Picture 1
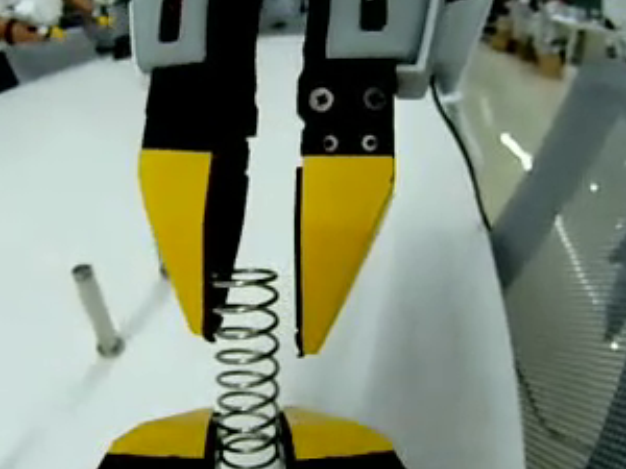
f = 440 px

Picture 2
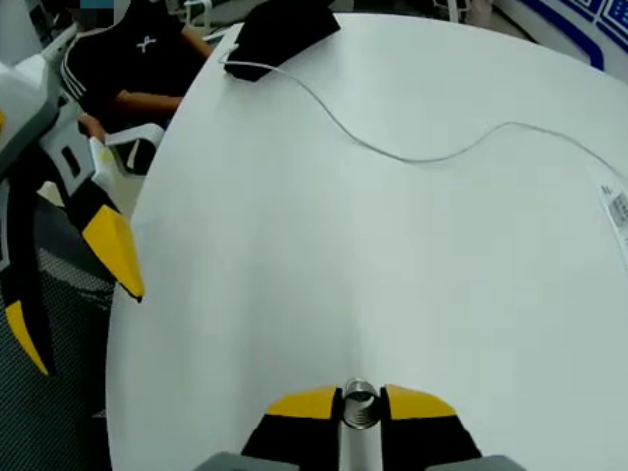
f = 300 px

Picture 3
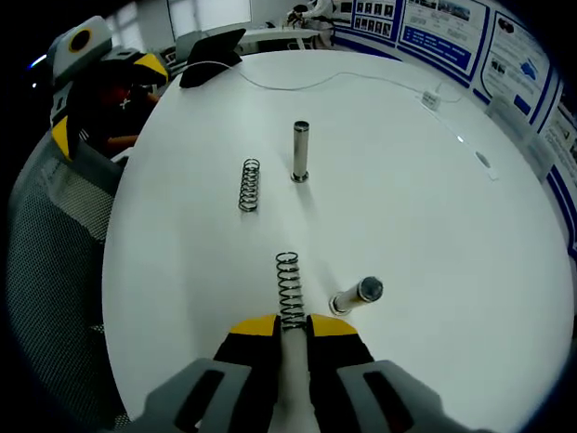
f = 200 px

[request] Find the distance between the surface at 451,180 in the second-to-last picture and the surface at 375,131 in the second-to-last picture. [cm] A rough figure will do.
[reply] around 10 centimetres
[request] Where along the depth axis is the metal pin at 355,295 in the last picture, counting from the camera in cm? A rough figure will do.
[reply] around 8 centimetres
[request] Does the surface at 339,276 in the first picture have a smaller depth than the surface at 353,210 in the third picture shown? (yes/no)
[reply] yes
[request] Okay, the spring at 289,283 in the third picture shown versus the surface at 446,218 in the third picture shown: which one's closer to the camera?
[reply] the spring at 289,283 in the third picture shown
